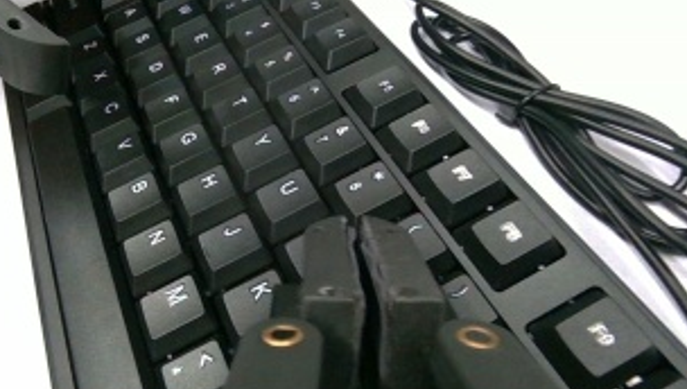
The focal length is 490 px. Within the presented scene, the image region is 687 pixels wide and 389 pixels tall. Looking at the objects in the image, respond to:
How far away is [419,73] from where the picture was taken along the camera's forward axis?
0.155 metres

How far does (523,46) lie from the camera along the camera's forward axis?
7.34 inches

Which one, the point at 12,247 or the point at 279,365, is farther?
the point at 12,247

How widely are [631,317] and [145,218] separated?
0.120 meters

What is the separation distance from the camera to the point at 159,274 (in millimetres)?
122

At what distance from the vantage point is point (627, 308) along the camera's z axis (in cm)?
10.8

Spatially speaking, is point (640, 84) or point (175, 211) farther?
point (640, 84)

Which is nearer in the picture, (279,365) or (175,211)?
(279,365)

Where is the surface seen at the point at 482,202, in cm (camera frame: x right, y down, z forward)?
(3.4, 0.2, 12.5)

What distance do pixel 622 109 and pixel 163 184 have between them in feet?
0.446

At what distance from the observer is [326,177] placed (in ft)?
0.445

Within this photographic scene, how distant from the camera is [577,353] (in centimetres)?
10.1

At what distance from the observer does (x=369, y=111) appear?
0.146 m

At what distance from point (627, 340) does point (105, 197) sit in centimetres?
13.7

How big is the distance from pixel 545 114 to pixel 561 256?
0.172ft

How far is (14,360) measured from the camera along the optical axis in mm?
131

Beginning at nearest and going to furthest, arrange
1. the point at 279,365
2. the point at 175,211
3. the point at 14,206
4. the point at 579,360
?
the point at 279,365 → the point at 579,360 → the point at 175,211 → the point at 14,206

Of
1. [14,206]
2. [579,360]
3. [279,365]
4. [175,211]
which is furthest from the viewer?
[14,206]

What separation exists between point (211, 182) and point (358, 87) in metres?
0.052

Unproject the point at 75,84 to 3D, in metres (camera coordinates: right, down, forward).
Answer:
(-0.096, -0.039, 0.170)

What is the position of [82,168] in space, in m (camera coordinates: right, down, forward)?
(-0.081, -0.008, 0.147)

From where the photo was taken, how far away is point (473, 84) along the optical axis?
16.6cm

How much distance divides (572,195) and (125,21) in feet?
0.555
